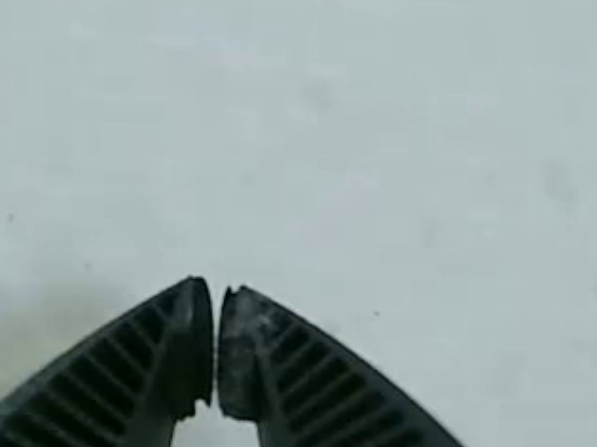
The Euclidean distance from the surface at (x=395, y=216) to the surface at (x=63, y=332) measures 6.3 cm.
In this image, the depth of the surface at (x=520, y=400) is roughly 16.7 cm.
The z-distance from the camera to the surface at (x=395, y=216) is 16.2 cm.
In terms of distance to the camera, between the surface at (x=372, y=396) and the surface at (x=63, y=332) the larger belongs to the surface at (x=63, y=332).
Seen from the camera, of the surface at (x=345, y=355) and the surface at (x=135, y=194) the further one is the surface at (x=135, y=194).
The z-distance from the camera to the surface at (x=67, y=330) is 14.3 cm.
